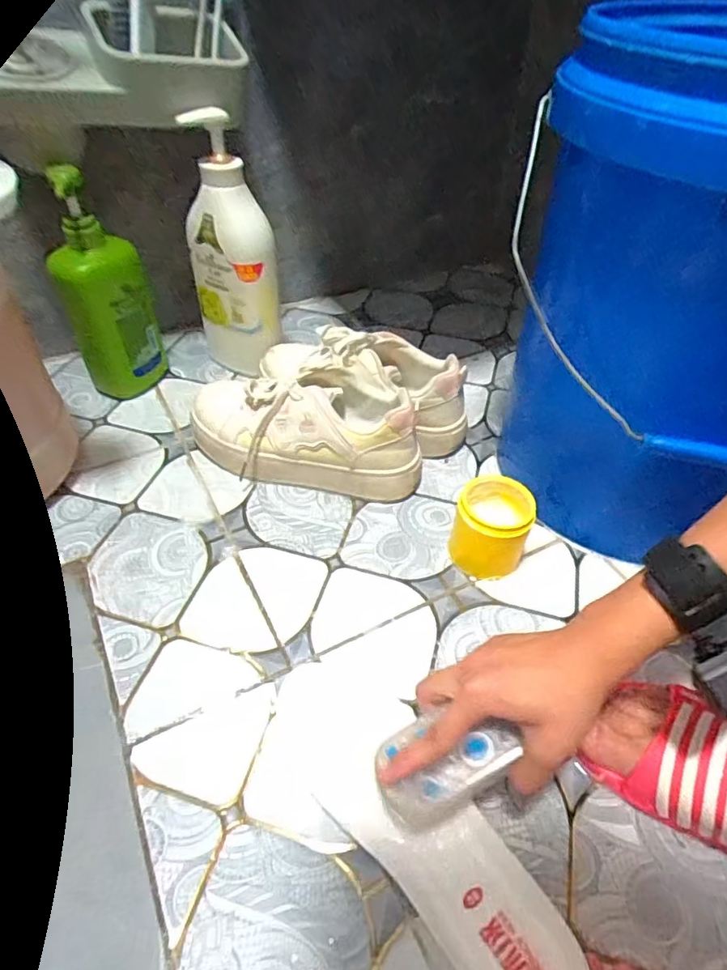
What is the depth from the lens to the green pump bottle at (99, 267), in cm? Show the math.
Edge pixels: (53, 165), (146, 392)
Actual span parallel to the image plane ≈ 26.6 cm
Apparent span = sqrt((146 - 53)^2 + (392 - 165)^2) = 245 px
Focal length ≈ 540 px
Distance = focal length * actual span / apparent span = 540 * 26.6 / 245 = 58.6 cm
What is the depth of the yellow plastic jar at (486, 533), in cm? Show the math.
Edge pixels: (491, 474), (491, 580)
Actual span parallel to the image plane ≈ 9.4 cm
Apparent span = 580 - 474 = 106 px
Distance = focal length * actual span / apparent span = 540 * 9.4 / 106 = 47.9 cm
